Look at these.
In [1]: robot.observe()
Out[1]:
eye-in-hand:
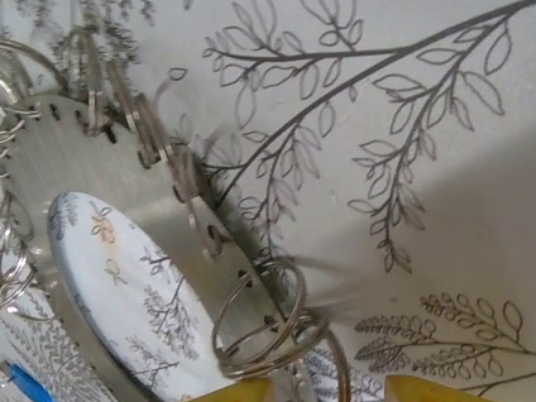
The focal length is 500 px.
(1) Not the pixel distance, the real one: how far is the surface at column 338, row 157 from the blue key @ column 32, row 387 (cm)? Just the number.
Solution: 29.7
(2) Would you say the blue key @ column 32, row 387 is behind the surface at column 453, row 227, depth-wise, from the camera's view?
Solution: yes
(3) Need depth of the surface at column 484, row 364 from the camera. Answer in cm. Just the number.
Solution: 7.7
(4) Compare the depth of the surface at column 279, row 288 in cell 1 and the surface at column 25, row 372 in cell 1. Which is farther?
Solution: surface at column 25, row 372 in cell 1
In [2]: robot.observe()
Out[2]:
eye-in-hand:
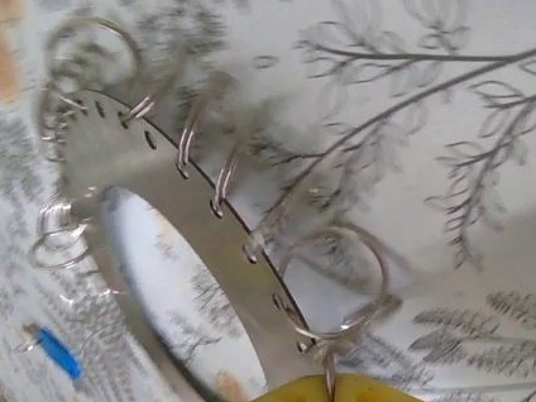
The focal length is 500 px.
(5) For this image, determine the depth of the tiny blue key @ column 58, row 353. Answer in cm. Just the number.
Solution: 31.9
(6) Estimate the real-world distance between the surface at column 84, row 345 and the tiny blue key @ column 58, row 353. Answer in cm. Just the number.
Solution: 5.2
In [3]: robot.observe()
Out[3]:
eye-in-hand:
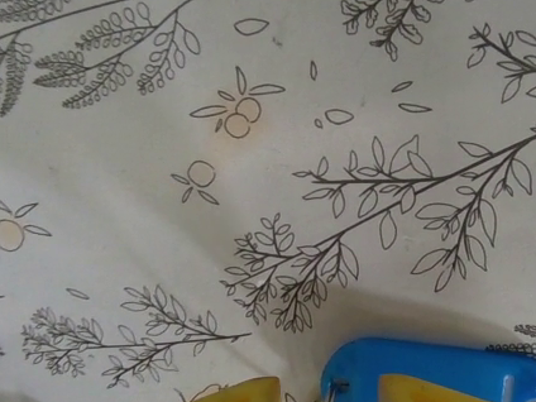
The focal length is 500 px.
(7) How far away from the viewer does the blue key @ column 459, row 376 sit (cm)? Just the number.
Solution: 9.3
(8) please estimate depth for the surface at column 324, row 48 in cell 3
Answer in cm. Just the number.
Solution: 9.1
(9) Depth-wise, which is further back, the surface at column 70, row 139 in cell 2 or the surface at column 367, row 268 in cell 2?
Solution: surface at column 70, row 139 in cell 2
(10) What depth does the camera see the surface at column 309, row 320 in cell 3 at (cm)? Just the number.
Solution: 10.3
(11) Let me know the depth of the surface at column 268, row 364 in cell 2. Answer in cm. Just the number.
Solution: 13.3
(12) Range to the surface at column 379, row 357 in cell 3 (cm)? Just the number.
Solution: 9.7
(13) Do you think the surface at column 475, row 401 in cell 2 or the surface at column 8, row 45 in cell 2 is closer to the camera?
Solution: surface at column 475, row 401 in cell 2
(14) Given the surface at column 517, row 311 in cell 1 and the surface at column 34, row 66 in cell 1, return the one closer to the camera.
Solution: surface at column 517, row 311 in cell 1
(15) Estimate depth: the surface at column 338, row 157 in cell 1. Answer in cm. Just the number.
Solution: 8.0
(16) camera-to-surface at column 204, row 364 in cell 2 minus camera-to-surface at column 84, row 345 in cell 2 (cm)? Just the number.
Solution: -10.1
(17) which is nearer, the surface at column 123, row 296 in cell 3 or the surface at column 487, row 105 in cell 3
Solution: surface at column 487, row 105 in cell 3
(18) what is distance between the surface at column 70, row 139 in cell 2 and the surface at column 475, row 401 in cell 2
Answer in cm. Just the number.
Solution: 14.2
